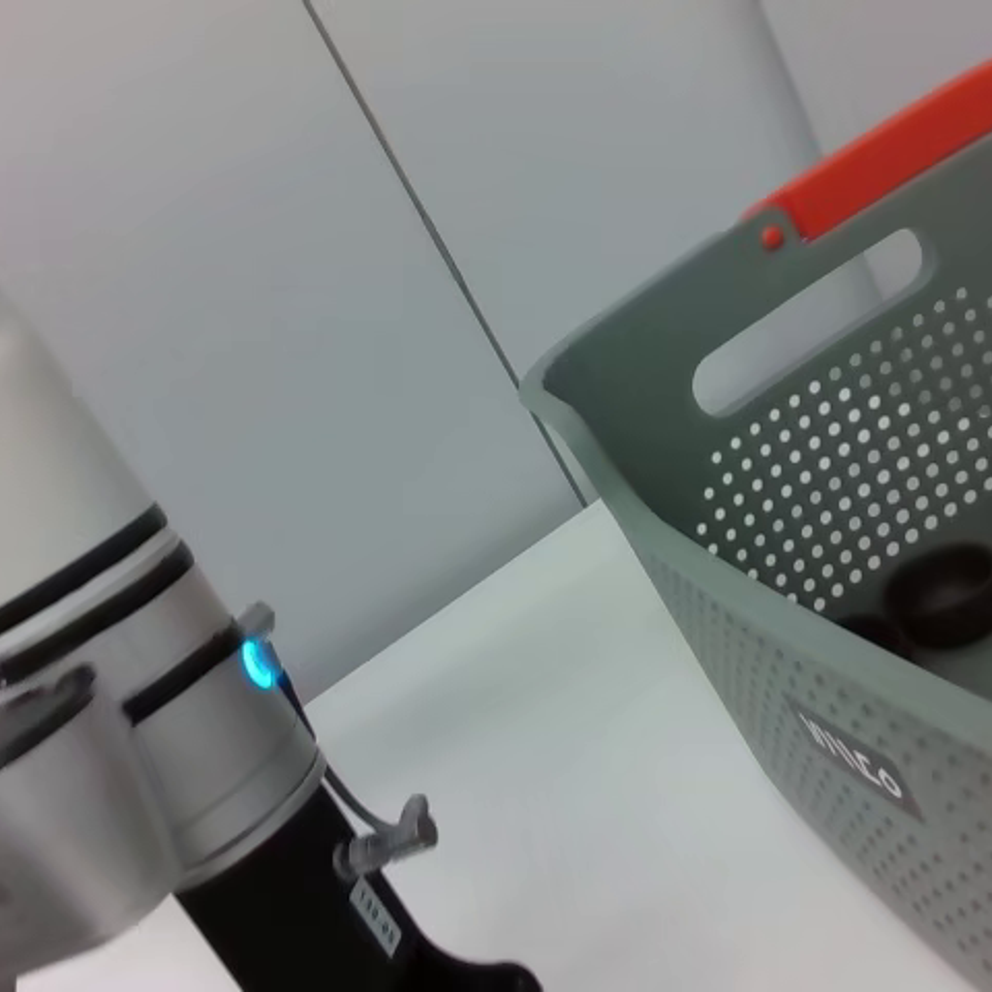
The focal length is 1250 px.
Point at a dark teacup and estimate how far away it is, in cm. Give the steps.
Position in the image: (951, 596)
Opposite edges: (930, 550), (962, 646)
Apparent size = sqrt((962 - 930)**2 + (646 - 550)**2) = 101 px
Physical size ~ 4.2 cm
Depth = focal length * physical size / apparent size = 1250 * 4.2 / 101 = 52.0 cm
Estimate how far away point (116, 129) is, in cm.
67.0
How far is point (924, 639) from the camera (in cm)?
51.1
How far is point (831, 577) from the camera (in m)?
0.523
